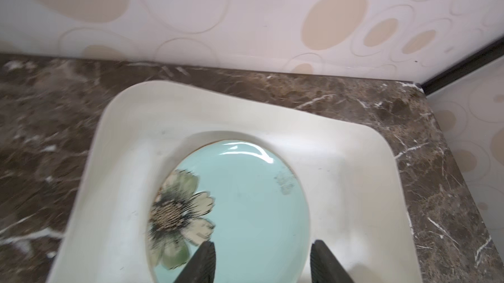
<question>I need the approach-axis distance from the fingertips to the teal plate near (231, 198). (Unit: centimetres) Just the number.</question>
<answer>13.3</answer>
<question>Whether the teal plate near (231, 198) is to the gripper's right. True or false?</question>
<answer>False</answer>
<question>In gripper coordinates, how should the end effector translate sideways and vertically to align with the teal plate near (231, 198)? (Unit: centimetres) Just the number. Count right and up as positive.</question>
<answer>[-3.8, -8.3]</answer>
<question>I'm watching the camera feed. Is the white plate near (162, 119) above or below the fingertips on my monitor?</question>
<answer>Above</answer>
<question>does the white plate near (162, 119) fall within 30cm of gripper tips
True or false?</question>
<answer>True</answer>
